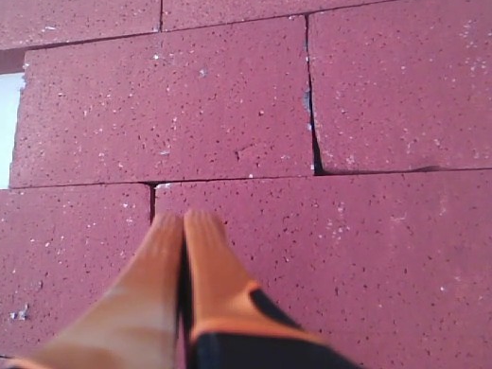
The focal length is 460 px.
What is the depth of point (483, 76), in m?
0.29
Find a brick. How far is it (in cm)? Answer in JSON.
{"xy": [375, 260], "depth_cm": 28.0}
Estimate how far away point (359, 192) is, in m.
0.29
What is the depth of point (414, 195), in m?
0.28
